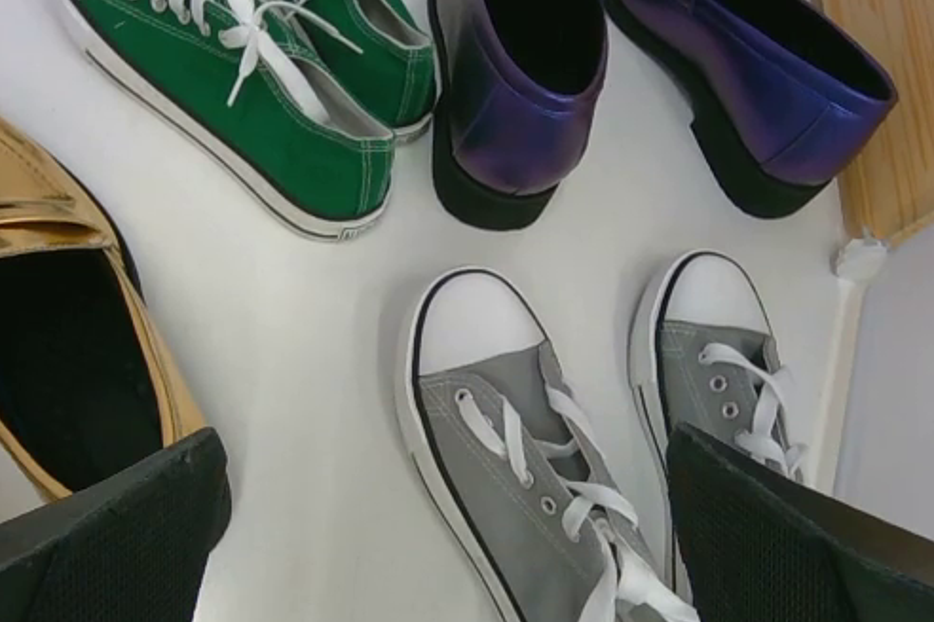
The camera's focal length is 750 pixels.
Q: which way from the gold shoe at <0, 258> are the jaws in the image, right or left?
A: Right
Q: For avoiding the purple shoe at <788, 97>, which lateral direction is correct for the gripper?
A: Left
Q: left or right: the grey sneaker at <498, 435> position relative to gripper in the image?
A: Right
